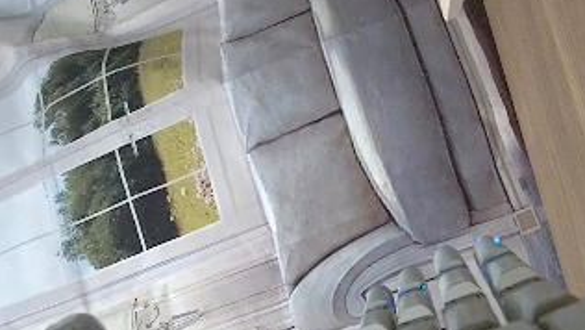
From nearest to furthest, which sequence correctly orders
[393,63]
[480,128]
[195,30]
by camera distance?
[480,128] < [393,63] < [195,30]

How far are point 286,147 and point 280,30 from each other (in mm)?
183

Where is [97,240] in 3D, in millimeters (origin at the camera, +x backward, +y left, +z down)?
(-661, 292, 110)

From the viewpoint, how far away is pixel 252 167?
2.003 feet

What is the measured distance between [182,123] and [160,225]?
0.467ft

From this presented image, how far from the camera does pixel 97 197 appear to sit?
0.674 meters

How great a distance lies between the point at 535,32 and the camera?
16.24 inches

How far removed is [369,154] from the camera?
0.561 metres

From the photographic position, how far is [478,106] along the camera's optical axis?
0.545 m

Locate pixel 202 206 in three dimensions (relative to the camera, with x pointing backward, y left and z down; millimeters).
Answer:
(-622, 127, 60)

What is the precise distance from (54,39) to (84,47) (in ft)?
0.250

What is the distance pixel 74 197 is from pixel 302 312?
1.313 ft

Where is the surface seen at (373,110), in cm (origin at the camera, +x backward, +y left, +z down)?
(-57.1, -11.2, -6.6)

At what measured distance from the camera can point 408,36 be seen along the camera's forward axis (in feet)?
1.961

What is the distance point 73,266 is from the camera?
66.3cm

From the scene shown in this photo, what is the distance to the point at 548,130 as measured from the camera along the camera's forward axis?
42.1 cm

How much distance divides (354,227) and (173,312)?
0.934 ft

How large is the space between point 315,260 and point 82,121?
17.00 inches

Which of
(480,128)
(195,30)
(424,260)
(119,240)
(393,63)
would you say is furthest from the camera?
(195,30)

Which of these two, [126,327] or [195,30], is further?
[195,30]

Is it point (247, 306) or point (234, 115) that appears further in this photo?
point (234, 115)

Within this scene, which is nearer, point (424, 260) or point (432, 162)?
point (424, 260)

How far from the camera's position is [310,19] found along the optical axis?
2.203 feet
